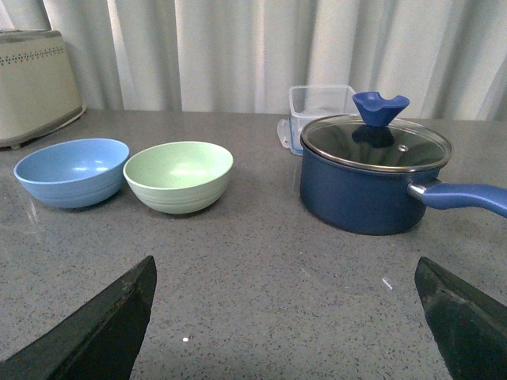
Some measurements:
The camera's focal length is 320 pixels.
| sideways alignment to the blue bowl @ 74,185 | Left 21.2 cm. |
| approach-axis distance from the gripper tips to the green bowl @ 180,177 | 32.7 cm. |
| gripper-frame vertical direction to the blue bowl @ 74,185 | Down. |
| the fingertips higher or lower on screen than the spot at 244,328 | Higher. |
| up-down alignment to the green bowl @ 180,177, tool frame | Down 13.7 cm. |
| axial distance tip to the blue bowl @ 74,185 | 23.7 cm. |
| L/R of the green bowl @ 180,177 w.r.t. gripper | Left. |
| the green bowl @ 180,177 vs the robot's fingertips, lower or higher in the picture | Higher. |
